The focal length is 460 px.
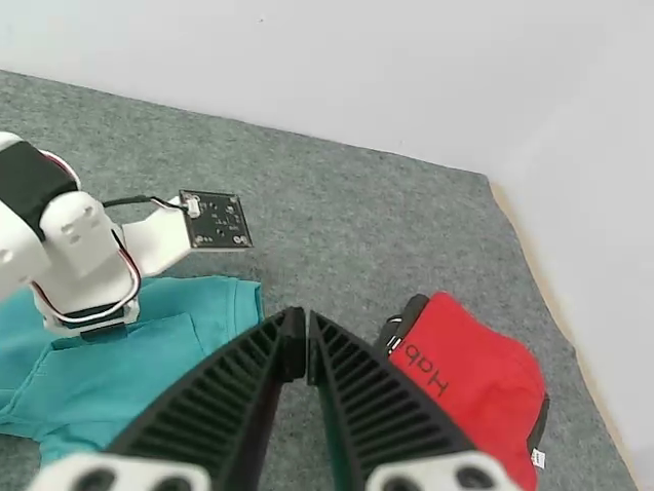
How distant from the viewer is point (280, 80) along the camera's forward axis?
1.804 ft

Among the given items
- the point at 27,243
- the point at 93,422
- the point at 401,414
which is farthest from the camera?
the point at 93,422

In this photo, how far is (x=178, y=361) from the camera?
0.363 m

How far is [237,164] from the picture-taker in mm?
535

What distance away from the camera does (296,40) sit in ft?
1.679

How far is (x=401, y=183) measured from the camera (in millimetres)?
630

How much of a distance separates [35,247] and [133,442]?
0.458ft

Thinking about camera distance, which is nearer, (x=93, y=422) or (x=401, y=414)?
(x=401, y=414)

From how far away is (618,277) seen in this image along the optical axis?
1.726ft

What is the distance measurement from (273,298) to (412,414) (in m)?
0.360

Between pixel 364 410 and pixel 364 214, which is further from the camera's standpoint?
pixel 364 214

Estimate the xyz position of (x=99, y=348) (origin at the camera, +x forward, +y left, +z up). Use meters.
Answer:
(0.345, 0.167, -0.076)

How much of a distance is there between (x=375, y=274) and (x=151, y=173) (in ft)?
0.848

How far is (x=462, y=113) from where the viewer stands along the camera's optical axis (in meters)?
0.623

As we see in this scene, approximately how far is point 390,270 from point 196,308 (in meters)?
0.228

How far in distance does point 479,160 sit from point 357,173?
21.5cm

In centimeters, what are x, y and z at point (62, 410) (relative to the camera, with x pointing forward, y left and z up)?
(31.4, 17.7, -11.0)

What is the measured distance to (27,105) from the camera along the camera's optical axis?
1.557 ft

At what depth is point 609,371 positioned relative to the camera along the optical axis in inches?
20.56

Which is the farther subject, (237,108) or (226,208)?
(237,108)

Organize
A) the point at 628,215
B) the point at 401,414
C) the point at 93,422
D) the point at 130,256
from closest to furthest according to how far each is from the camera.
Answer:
the point at 401,414 → the point at 130,256 → the point at 93,422 → the point at 628,215

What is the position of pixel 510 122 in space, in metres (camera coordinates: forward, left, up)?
(0.647, -0.258, 0.172)

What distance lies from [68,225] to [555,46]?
0.577 m
